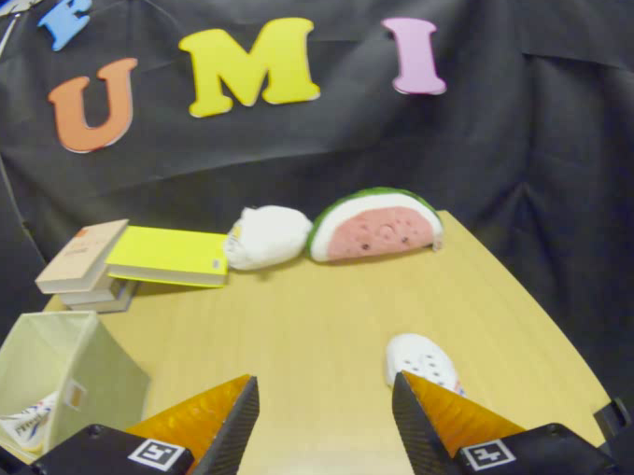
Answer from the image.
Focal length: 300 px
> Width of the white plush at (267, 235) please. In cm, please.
about 17.9 cm
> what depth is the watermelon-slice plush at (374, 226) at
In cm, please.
about 61.1 cm
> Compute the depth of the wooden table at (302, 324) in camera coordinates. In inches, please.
about 19.5 in
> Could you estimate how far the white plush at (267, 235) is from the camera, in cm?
about 59.4 cm
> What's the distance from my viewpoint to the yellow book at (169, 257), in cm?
about 56.1 cm
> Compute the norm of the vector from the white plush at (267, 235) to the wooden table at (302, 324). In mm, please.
about 219 mm
